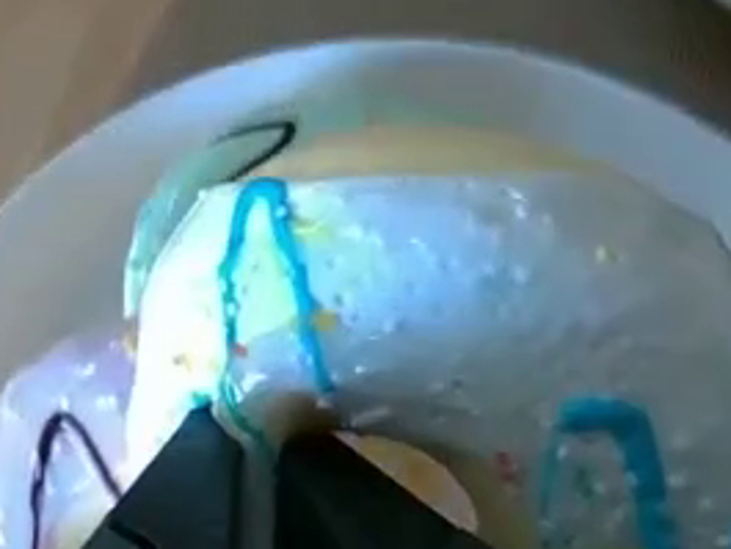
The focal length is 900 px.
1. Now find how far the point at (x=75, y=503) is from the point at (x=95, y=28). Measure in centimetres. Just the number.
15.7
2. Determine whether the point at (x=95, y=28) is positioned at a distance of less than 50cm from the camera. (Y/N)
Y
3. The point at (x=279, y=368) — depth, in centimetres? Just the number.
9.6
